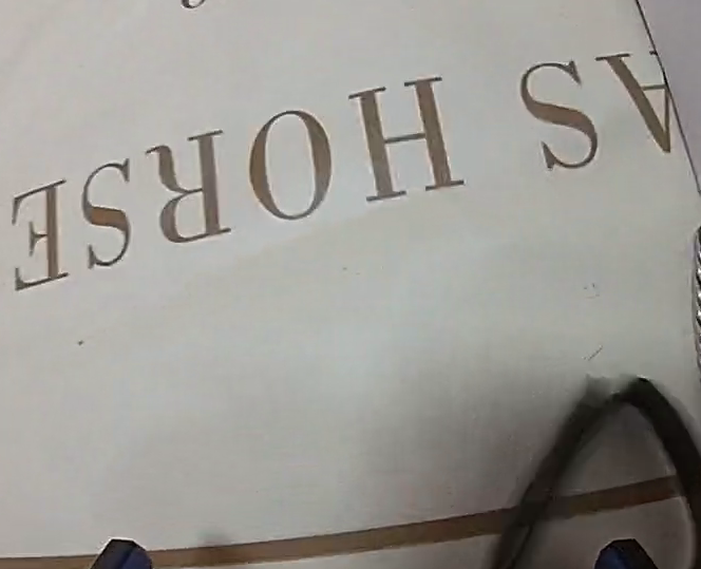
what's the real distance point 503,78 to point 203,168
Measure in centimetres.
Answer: Around 7.6 centimetres.
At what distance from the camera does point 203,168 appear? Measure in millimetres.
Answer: Roughly 157 millimetres.
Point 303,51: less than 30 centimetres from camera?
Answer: yes
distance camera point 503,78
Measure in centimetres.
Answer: I'd estimate 14.7 centimetres.
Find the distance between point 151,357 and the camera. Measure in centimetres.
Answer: 14.8 centimetres.
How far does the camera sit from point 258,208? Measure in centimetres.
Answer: It's about 15.1 centimetres away.
